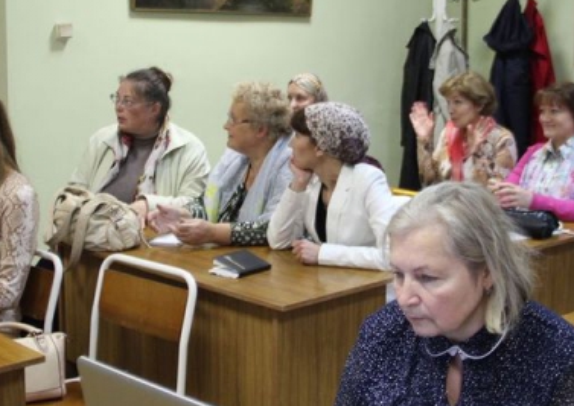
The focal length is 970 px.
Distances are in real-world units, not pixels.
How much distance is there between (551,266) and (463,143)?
113cm

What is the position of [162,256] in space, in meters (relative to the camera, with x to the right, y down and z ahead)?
(-0.40, 0.17, 3.13)

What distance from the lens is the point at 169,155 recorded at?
3.76 m

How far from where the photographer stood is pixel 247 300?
2678 mm

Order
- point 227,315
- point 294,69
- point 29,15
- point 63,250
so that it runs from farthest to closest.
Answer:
point 294,69
point 29,15
point 63,250
point 227,315

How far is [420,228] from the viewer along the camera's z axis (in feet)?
4.98

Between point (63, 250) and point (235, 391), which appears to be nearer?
point (235, 391)

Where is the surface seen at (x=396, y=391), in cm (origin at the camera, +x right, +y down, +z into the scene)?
(18, 31, 159)

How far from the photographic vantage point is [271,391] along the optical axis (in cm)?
273

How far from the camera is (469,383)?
59.7 inches

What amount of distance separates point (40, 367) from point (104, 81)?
2.07 meters

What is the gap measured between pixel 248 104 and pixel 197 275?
75 cm

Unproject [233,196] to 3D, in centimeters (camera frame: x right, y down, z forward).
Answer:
(-19, -2, 352)

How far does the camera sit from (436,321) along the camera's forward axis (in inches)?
59.0

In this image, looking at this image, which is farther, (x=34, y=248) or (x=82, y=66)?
(x=82, y=66)

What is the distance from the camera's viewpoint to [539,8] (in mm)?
6040

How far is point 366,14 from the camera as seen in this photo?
569cm

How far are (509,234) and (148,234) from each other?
2096mm

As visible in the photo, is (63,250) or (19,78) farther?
(19,78)

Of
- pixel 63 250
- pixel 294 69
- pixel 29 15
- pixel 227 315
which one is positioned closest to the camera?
pixel 227 315

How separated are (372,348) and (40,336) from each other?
1.28 metres

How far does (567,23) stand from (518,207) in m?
2.71

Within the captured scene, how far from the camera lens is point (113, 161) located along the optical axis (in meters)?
3.80
